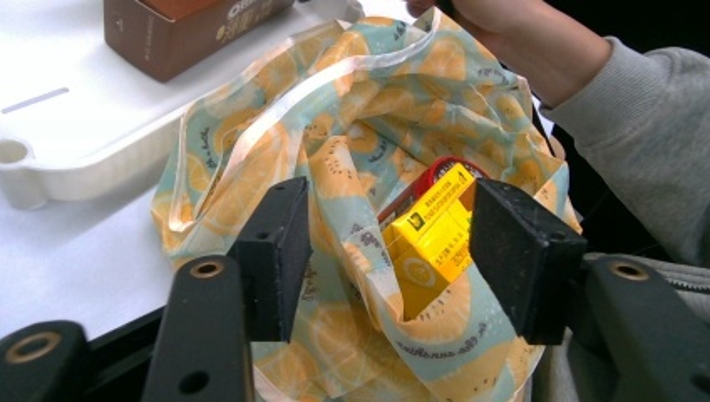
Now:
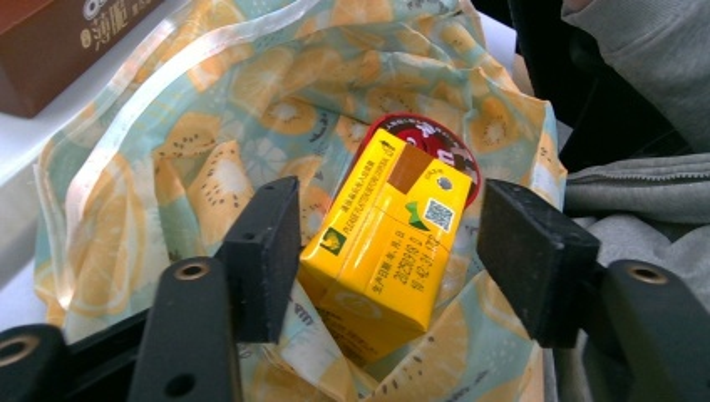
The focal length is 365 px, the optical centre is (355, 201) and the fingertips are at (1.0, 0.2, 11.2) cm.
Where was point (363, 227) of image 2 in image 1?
[437, 221]
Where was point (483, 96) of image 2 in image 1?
[523, 158]
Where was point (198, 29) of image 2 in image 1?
[342, 53]
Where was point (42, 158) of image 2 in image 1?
[186, 115]
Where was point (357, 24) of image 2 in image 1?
[436, 76]
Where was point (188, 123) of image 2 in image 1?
[321, 115]
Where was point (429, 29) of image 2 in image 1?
[488, 94]
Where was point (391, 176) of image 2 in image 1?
[460, 196]
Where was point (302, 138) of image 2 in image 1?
[363, 156]
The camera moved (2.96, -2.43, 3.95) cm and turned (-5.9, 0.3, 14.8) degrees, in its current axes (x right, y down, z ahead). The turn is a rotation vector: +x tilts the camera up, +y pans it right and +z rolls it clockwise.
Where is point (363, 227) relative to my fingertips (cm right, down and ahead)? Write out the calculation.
Same point in image 1: (437, 221)
Lens distortion: small
Corrected for the turn = (437, 221) rotated by (5.9, -0.3, -14.8) degrees = (433, 162)
Parallax in x = 433 - 363 = 70 px
Pixels from centre = 433 - 355 = 78 px
Depth = (focal length * move right - pixels from centre * move ahead) / parallax = (365 * 2.96 - 78 * 3.95) / 70 = (1080.4 - 308.1) / 70 = 772.3 / 70 = 11.0 cm
Right of the camera = (x - centre x) * depth / focal length = (363 - 355) * 11.0 / 365 = 0.2 cm
Down from the camera = (y - centre y) * depth / focal length = (227 - 201) * 11.0 / 365 = 0.8 cm
From the fingertips = (right, down, depth) - fingertips = (0.2, 0.8, 11.0) - (1.0, 0.2, 11.2) = (-0.8, 0.6, -0.2) cm
Between the fingers? yes
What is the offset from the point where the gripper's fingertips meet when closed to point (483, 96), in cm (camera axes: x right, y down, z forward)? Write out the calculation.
Same point in image 1: (523, 158)
Lens distortion: small, but the parallax is too slight for a reliable depth
Depth ≈ 23.9 cm
Right of the camera = (x - centre x) * depth / focal length = (483 - 355) * 23.9 / 365 = 8.4 cm
Down from the camera = (y - centre y) * depth / focal length = (96 - 201) * 23.9 / 365 = -6.9 cm
From the fingertips = (right, down, depth) - fingertips = (8.4, -6.9, 23.9) - (1.0, 0.2, 11.2) = (7.4, -7.1, 12.7) cm
Between the fingers? no
